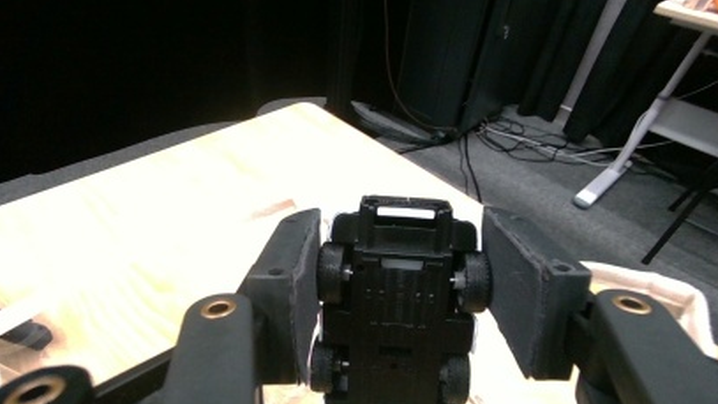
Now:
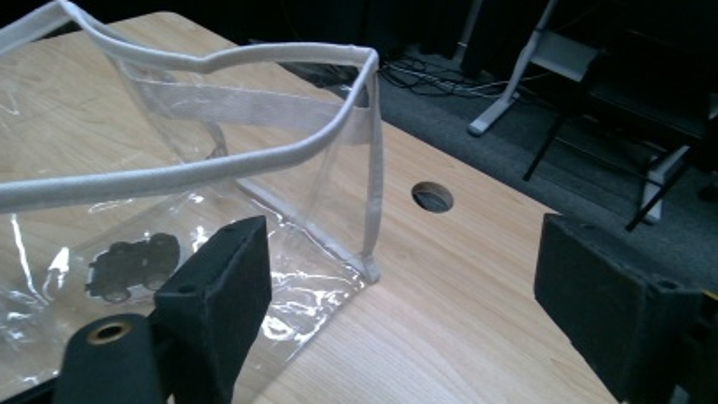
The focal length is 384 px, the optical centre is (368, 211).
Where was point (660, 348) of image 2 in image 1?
on the gripper
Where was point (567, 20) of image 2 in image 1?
[698, 86]
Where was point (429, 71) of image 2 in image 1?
[528, 135]
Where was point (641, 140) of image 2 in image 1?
out of view
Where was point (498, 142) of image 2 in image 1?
[608, 216]
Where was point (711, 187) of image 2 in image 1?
out of view
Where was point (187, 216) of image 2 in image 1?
hidden
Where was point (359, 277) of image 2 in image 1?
out of view
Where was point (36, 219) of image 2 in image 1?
hidden
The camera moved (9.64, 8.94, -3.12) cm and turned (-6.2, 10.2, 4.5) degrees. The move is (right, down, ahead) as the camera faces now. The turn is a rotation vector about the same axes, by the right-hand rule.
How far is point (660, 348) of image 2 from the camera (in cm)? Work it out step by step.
In image 1: it moves with the camera, so can't triangulate
Depth by eye ~ 6.6 cm
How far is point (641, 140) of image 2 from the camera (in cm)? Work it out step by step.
In image 1: out of view, so can't triangulate
Depth by eye ~ 182.8 cm
